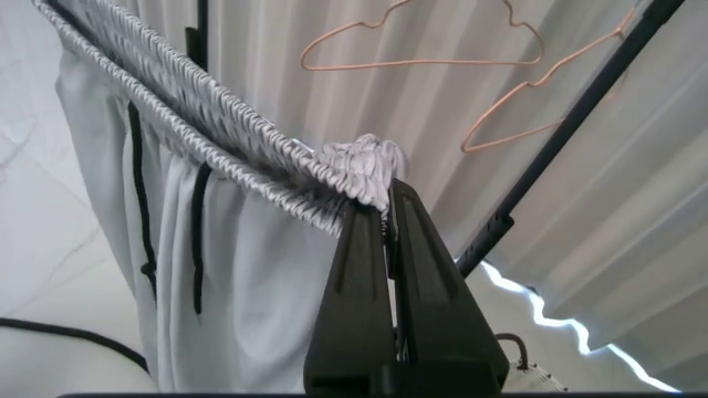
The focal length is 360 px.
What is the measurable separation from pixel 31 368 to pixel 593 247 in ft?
5.584

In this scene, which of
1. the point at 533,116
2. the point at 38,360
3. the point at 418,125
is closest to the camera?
the point at 38,360

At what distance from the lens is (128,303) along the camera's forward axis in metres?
1.059

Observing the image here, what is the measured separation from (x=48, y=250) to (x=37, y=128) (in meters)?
0.665

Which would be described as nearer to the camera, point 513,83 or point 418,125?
point 513,83

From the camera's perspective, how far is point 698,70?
0.884m

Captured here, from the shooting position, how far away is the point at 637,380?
1326mm

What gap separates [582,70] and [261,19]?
1.236 m

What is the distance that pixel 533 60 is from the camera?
105.3cm

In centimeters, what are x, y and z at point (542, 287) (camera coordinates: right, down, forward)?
(77.1, 36.1, 143.1)

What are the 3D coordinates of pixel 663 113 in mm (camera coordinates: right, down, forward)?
(848, -232, 957)

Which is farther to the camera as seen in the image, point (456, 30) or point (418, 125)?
point (418, 125)

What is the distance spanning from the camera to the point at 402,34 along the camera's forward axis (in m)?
1.239

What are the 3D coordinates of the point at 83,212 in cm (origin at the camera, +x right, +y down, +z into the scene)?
(-93.6, 5.0, 123.4)

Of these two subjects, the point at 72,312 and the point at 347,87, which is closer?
the point at 72,312

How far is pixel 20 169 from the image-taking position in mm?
1291

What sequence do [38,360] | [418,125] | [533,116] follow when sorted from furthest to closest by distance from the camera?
1. [418,125]
2. [533,116]
3. [38,360]

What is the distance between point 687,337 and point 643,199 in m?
0.537

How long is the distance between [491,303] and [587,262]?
14.78 inches

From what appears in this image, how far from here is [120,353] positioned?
966 mm

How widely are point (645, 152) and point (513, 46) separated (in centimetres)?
48.9

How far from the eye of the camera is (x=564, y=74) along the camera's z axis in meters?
1.026

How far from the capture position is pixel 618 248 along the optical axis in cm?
115.9
